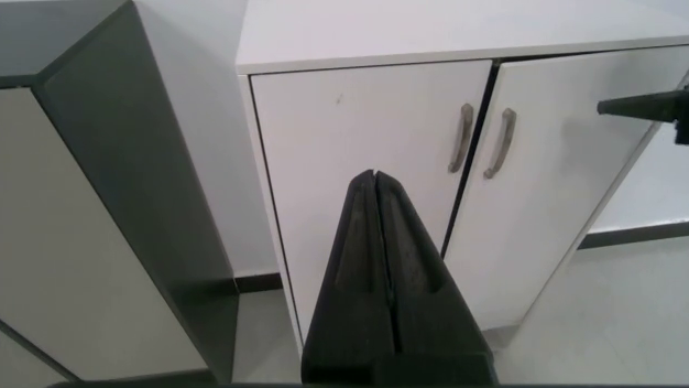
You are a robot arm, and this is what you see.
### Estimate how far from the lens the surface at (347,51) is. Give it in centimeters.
About 36.6 cm.

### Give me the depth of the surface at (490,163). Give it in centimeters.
48.1 cm or so.

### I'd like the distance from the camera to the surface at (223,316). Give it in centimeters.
It's roughly 85.4 cm from the lens.

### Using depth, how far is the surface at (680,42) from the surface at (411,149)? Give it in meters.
roughly 0.323 m

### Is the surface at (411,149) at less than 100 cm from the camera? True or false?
true

